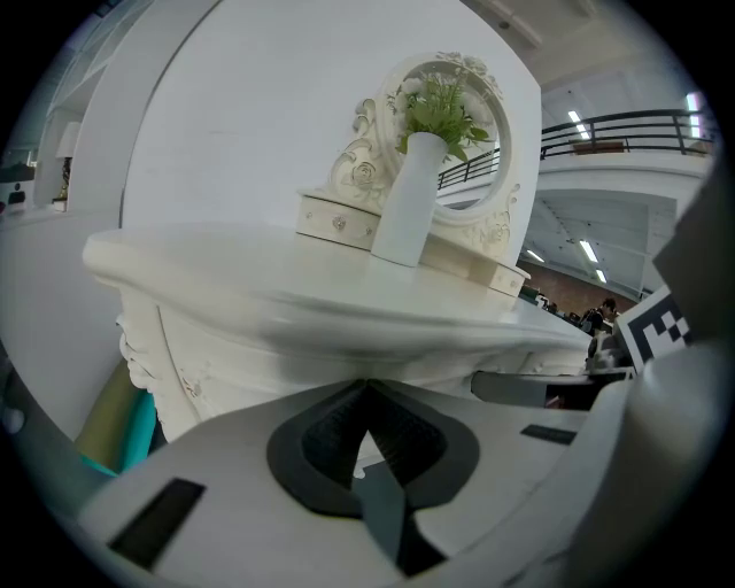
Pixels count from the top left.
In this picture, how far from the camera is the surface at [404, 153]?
The depth is 11.4 in.
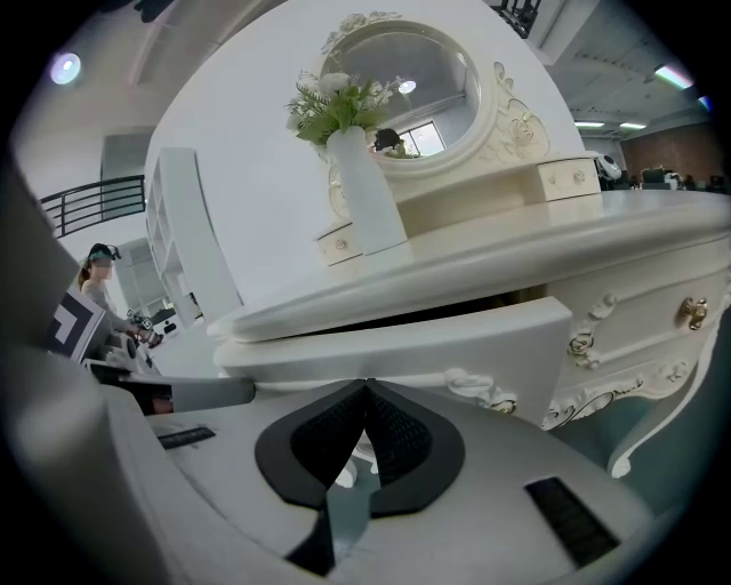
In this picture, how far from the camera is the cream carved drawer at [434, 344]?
The depth is 3.8 in.
